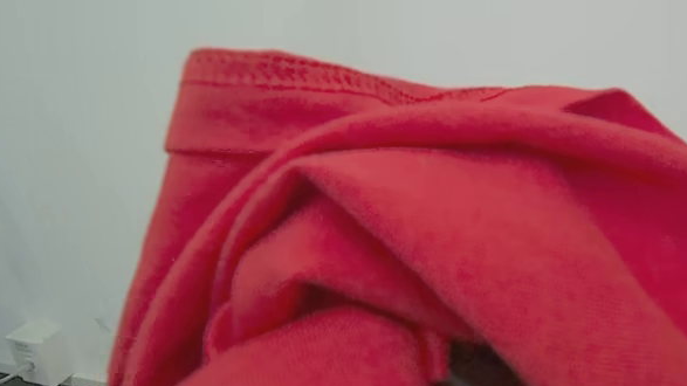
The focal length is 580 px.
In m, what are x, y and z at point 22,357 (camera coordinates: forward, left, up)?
(0.991, 0.516, -0.269)

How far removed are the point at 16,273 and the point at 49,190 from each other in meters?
0.21

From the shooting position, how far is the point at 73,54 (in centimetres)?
76.3

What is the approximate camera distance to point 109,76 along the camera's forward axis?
746mm

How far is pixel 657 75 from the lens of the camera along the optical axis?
0.46m

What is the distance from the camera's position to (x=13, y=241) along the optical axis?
96.3 centimetres

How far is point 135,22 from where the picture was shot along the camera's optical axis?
70.1cm

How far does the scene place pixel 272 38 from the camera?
621mm

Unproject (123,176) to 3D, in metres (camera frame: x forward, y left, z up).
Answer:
(0.798, 0.281, 0.020)

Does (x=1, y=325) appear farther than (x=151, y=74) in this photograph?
Yes

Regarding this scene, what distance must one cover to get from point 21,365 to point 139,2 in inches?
25.86

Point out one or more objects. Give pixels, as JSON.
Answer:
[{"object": "cloth", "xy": [623, 264]}]

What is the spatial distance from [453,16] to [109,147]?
0.49m

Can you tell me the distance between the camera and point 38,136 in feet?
2.78

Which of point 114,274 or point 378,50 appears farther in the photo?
point 114,274

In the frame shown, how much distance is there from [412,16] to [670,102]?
0.24 metres

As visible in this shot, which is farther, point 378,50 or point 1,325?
point 1,325

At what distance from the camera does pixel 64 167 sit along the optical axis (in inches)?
33.24
